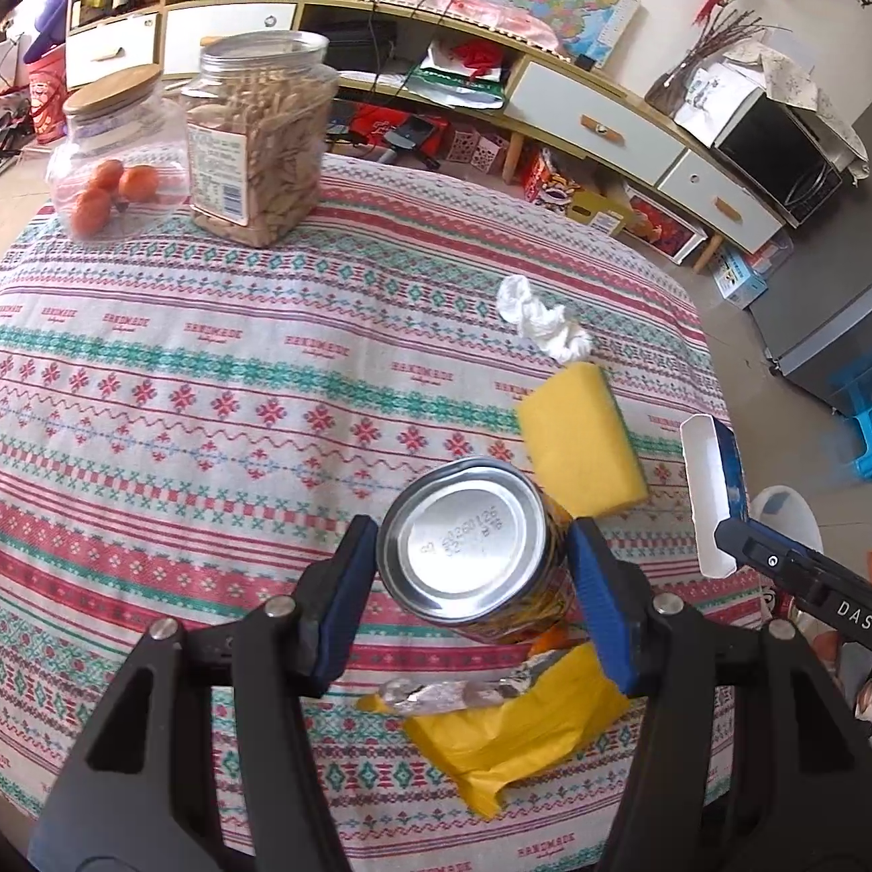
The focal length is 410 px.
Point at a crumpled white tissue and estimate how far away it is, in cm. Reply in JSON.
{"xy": [540, 319], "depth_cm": 28.1}
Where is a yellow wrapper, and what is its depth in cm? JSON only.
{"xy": [517, 725], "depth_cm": 14.7}
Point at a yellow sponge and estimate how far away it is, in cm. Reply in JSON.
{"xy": [584, 443], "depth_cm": 21.5}
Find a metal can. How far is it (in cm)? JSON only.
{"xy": [463, 517], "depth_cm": 11.6}
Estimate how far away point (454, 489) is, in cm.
12.2
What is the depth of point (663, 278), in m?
0.443
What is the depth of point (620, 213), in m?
0.958
